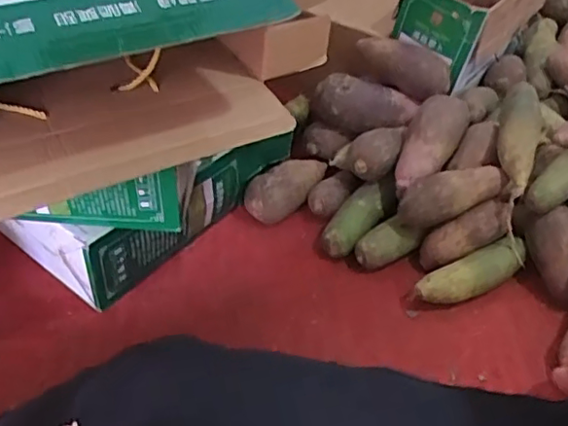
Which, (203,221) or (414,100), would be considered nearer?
(203,221)

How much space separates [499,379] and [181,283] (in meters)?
0.435

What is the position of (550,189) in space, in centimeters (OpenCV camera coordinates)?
(35.6, -3.2, 77.9)

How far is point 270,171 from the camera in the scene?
895mm

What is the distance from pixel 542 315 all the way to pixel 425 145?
0.941 feet

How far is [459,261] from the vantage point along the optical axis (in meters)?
0.795

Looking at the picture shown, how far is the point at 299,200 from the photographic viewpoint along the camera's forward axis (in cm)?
89.5

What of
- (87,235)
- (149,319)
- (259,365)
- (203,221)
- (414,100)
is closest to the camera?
(259,365)

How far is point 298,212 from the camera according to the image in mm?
906

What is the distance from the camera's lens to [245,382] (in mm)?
284

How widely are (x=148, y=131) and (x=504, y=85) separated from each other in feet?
2.414

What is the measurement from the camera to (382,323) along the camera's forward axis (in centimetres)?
77.4

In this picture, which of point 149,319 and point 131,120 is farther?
point 149,319

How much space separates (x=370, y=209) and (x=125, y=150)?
1.330 ft

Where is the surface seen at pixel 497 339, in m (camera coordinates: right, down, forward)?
(0.285, 0.170, 0.777)

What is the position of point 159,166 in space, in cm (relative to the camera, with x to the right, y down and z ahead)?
(-12.0, -4.5, 56.5)

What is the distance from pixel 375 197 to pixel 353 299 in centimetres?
16.8

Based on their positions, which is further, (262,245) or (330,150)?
(330,150)

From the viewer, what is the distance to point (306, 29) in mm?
654

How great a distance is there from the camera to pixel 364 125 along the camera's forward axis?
966mm

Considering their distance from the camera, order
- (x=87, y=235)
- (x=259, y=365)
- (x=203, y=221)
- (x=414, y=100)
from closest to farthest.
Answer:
(x=259, y=365), (x=87, y=235), (x=203, y=221), (x=414, y=100)

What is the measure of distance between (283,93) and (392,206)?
33.5cm

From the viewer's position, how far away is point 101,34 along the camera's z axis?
481 millimetres
